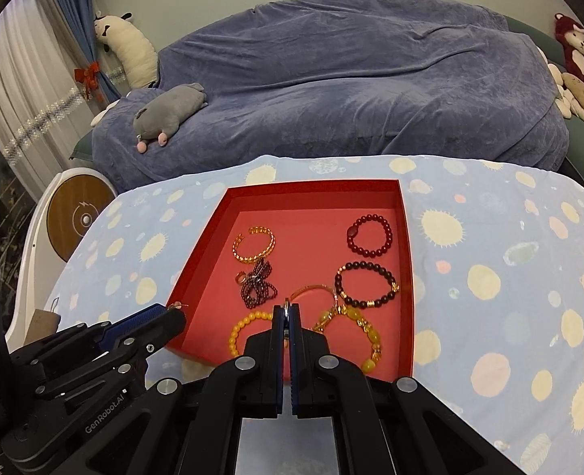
Input: Estimate the distance between the camera and the spot at pixel [270, 225].
Output: ~35.5 cm
Input: What distance separates the spot at pixel [481, 121] from the camera?
Output: ~61.2 cm
Input: Distance of the red tray at [407, 263] from camera < 40 cm? Write None for anything that's not in the picture.
Output: yes
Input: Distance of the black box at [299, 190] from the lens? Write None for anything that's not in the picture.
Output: None
